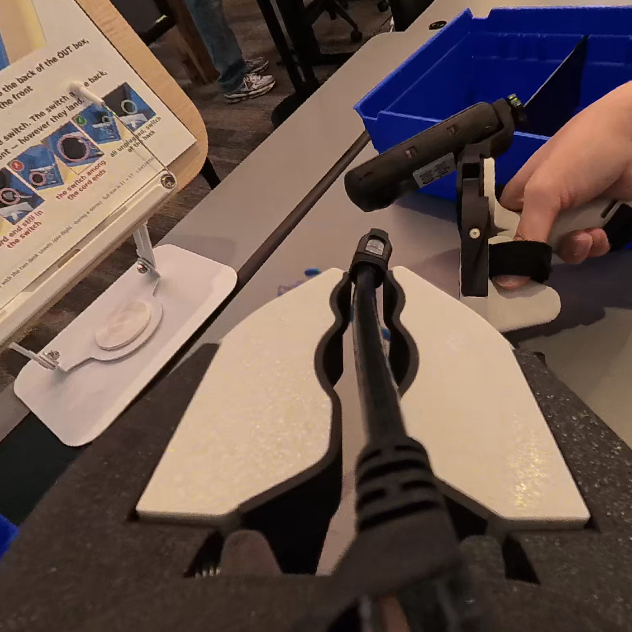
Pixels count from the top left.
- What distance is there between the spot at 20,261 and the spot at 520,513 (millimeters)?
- ~375 millimeters
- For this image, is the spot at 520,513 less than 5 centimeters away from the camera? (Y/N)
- N
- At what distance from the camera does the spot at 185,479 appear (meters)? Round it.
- ~0.07 meters
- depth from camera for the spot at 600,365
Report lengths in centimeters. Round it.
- ~30 centimeters
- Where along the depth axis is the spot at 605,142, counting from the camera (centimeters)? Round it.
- ~23 centimeters
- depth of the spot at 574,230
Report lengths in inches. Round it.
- ~10 inches
